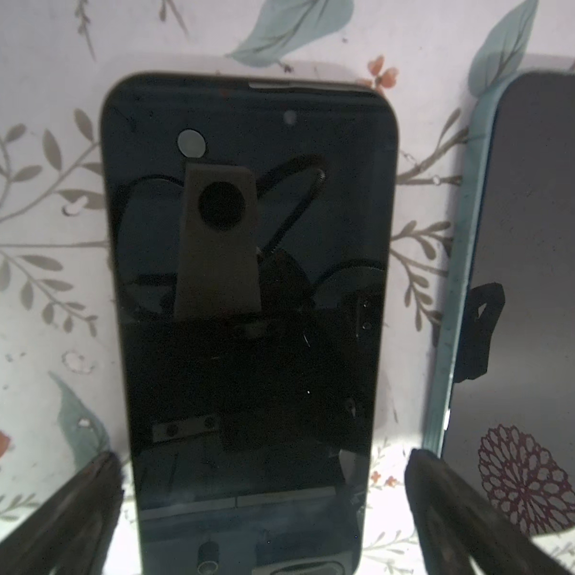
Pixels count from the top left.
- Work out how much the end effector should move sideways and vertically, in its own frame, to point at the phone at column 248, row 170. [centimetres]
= left: 0.4, up: 7.6
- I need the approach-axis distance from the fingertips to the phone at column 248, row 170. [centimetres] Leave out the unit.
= 2.1
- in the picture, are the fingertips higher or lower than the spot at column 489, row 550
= higher
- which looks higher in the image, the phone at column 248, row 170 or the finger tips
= the phone at column 248, row 170
